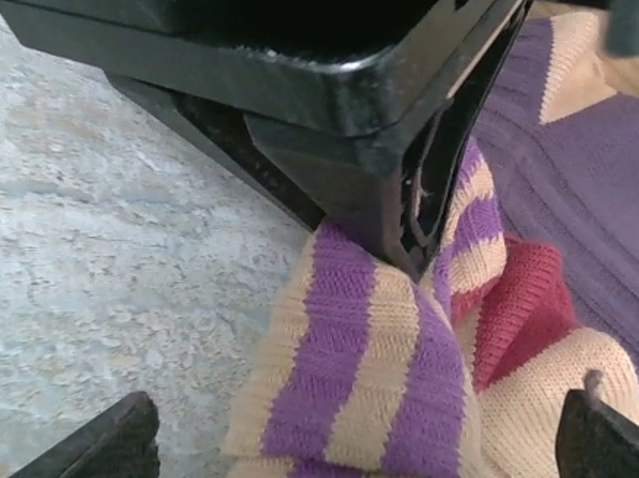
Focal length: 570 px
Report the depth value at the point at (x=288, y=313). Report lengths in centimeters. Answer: 10.3 cm
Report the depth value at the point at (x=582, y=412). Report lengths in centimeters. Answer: 8.4 cm
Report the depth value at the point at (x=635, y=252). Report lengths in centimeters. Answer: 18.0 cm
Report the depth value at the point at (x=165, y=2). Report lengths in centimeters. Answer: 6.0 cm
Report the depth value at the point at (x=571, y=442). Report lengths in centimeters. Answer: 8.9 cm
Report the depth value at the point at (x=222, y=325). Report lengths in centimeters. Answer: 14.3 cm
